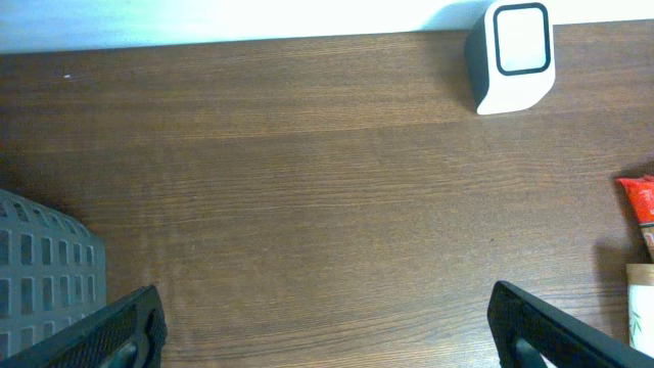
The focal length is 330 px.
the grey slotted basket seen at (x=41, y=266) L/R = left
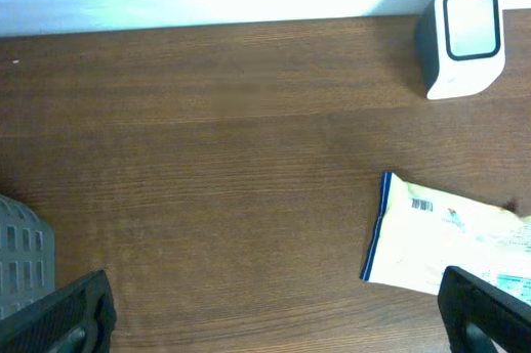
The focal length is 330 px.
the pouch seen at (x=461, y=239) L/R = right
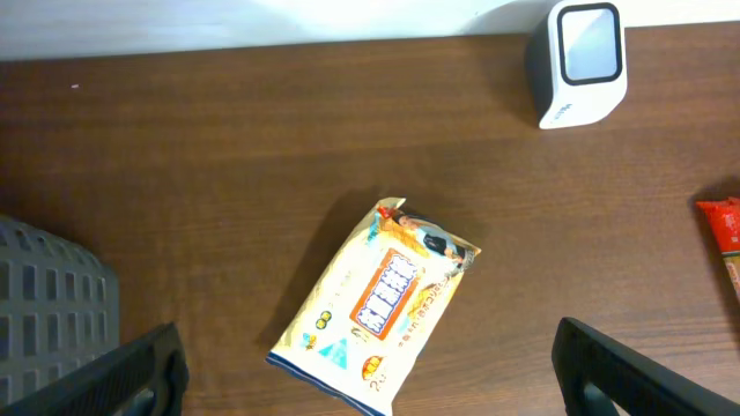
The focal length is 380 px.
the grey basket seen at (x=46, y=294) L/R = left
